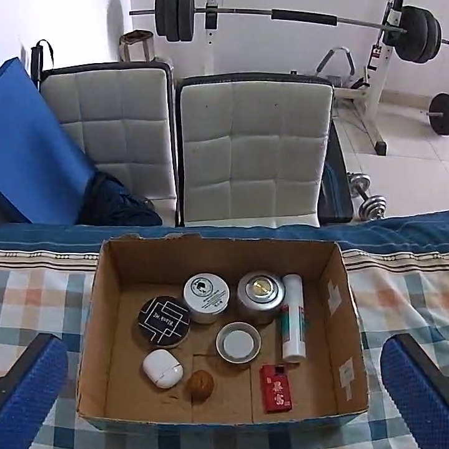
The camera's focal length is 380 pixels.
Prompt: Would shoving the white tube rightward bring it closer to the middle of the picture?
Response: No

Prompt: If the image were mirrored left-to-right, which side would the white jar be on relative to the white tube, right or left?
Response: Right

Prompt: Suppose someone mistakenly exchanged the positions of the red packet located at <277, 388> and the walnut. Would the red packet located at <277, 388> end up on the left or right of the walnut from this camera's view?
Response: Left

